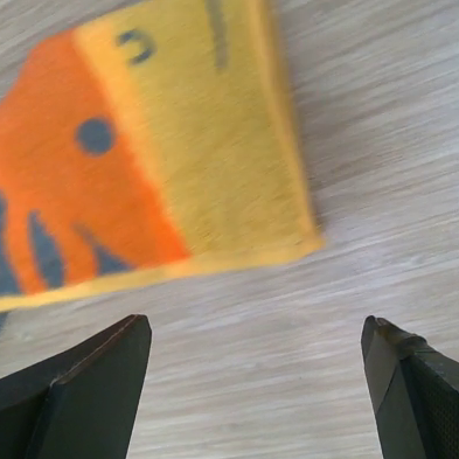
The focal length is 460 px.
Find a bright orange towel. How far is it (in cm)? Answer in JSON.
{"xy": [134, 162], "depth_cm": 22.4}
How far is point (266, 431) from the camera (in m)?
0.285
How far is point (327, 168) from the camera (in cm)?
21.0
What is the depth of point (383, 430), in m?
0.127
